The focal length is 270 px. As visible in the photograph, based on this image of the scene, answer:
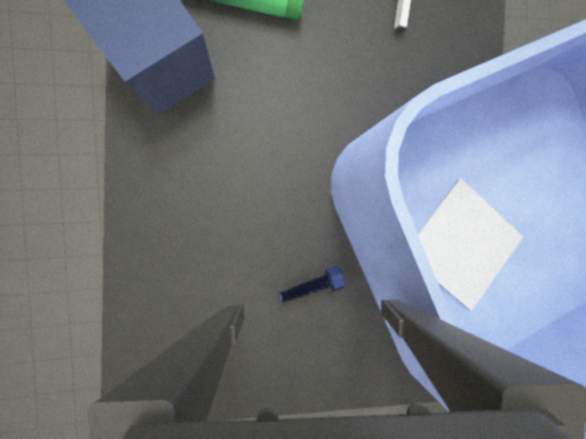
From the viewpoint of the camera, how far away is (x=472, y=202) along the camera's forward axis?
0.211m

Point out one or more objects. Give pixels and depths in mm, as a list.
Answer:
- block (149, 46): 135 mm
- tile (466, 244): 211 mm
- bolt (315, 285): 187 mm
- bin (511, 172): 219 mm

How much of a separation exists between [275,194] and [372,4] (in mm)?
162

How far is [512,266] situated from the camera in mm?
221

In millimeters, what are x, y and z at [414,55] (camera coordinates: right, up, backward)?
(94, 127, -207)

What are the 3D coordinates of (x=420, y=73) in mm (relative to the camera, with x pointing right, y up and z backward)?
(99, 113, -208)

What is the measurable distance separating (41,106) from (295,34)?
0.175m

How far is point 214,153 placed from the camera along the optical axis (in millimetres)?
186

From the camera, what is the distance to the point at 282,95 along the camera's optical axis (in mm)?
192

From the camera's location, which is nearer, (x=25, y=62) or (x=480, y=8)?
(x=25, y=62)

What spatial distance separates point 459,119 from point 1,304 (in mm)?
346

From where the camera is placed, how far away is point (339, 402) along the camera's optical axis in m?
0.204

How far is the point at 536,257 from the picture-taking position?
224 millimetres

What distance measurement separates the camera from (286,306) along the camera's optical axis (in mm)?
196

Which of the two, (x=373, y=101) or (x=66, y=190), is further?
(x=373, y=101)

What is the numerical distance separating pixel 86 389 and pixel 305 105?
0.807ft

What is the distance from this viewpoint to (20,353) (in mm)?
173

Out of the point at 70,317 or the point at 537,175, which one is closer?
the point at 70,317
